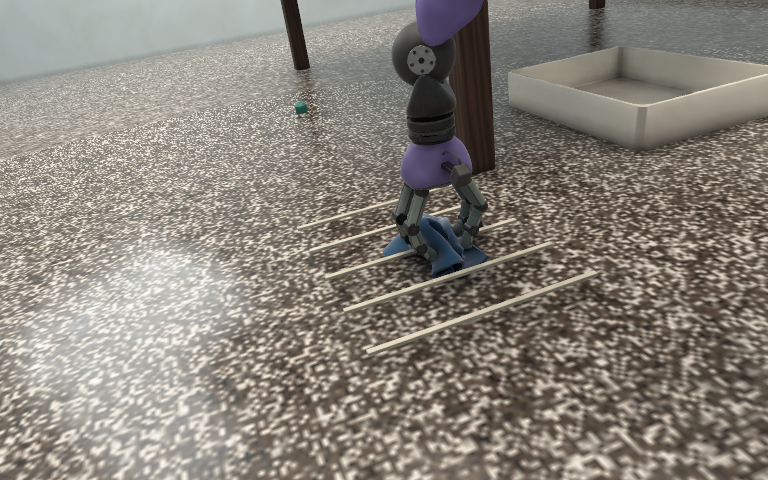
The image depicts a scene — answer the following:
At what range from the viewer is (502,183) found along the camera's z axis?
100.4 centimetres

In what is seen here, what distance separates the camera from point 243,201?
110.4 cm

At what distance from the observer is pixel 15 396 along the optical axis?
64.9 centimetres

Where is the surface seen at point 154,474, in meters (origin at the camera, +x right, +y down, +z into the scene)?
(-0.216, 0.221, 0.516)

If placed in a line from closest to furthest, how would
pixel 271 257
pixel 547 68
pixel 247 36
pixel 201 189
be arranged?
pixel 271 257
pixel 201 189
pixel 547 68
pixel 247 36

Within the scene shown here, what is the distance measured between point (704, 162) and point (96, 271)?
1061 mm

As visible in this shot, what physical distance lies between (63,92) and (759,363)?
10.282 feet

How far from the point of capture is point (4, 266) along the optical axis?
0.985 m

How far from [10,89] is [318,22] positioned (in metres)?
1.989

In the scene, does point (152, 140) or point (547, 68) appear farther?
point (152, 140)

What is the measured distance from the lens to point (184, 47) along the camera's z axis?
371.5cm

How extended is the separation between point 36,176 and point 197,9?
2.587m

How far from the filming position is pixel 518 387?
1.803 feet

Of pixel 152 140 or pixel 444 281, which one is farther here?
pixel 152 140

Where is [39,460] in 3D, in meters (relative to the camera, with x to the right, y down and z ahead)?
(-0.347, 0.222, 0.552)

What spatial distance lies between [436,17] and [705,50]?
4.850 ft

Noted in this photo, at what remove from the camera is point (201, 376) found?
2.080 feet

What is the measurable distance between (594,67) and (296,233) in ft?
3.313

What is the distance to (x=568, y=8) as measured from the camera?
2941 millimetres

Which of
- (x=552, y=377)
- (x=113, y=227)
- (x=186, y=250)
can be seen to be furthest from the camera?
(x=113, y=227)

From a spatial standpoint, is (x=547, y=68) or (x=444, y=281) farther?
(x=547, y=68)

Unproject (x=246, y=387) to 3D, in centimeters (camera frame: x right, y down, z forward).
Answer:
(-15.2, 16.3, 60.6)

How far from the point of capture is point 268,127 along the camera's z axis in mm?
1596
